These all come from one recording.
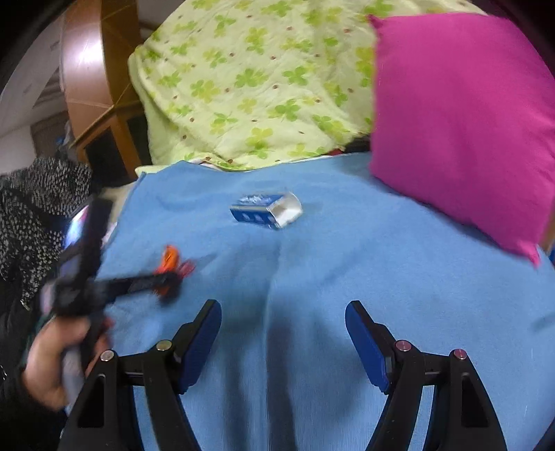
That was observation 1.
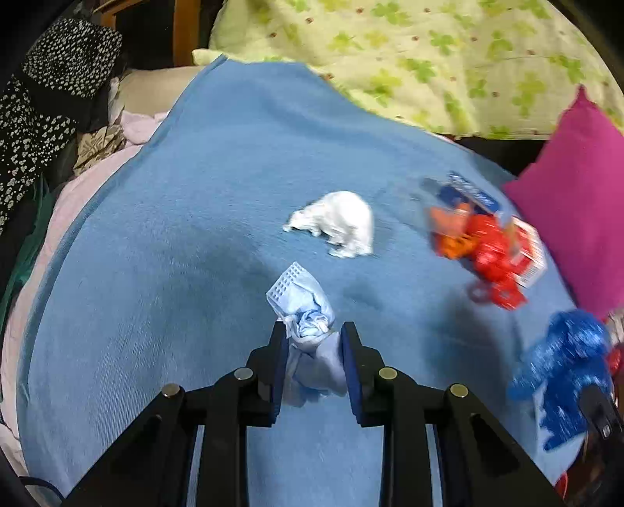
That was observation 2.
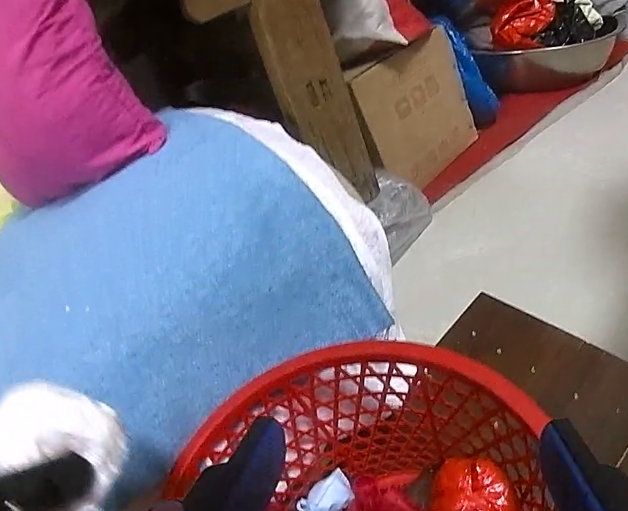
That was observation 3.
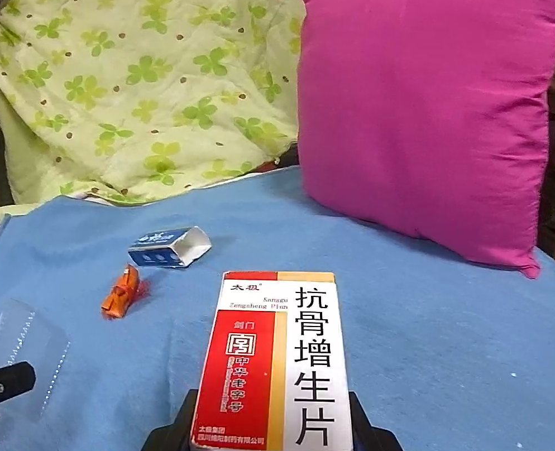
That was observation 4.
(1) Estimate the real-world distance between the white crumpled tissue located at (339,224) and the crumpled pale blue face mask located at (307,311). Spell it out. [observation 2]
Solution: Ten centimetres
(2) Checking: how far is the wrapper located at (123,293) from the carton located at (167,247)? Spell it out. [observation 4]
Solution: Eight centimetres
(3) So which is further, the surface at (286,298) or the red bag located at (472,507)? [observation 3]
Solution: The surface at (286,298)
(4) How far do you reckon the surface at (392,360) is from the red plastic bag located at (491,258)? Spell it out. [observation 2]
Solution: Fifteen centimetres
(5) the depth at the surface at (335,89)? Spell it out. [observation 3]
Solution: Sixty-five centimetres
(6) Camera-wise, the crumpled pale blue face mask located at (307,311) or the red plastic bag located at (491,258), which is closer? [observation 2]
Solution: The crumpled pale blue face mask
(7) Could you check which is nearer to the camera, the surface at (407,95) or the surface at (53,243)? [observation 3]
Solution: The surface at (53,243)
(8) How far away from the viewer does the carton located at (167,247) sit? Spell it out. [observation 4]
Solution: Forty centimetres
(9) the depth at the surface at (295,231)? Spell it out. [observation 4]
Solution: Forty-six centimetres
